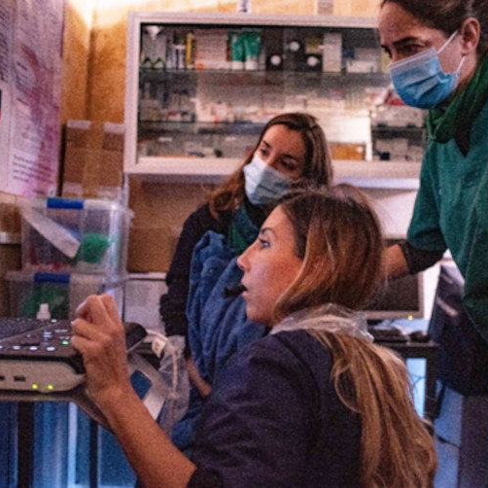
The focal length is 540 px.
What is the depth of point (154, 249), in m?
2.354
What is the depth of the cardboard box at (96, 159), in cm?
219.3
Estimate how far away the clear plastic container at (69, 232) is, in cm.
178.8
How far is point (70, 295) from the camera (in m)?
1.721
